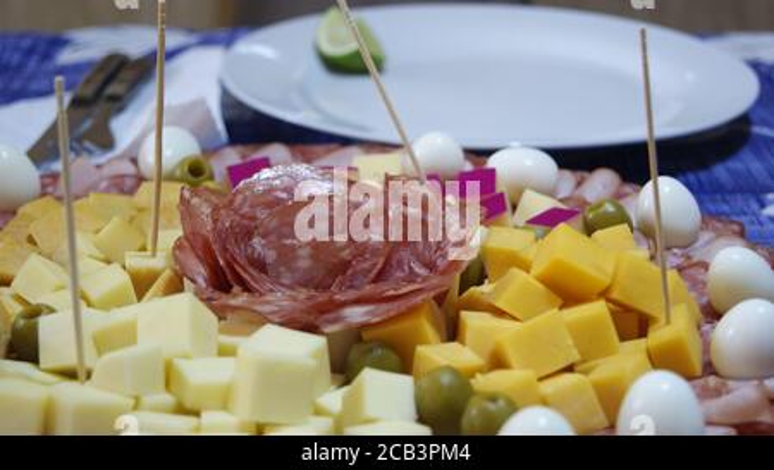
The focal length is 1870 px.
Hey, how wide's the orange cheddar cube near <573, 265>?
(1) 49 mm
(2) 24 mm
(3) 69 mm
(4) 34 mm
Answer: 2
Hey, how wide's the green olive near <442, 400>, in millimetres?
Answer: 20 mm.
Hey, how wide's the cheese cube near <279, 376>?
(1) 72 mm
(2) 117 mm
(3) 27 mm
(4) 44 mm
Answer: 3
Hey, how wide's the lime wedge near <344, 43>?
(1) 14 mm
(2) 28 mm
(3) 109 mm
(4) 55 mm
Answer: 2
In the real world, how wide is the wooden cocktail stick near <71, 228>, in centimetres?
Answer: 0.2 cm.
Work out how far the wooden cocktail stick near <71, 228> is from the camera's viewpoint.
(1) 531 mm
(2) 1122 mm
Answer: 1
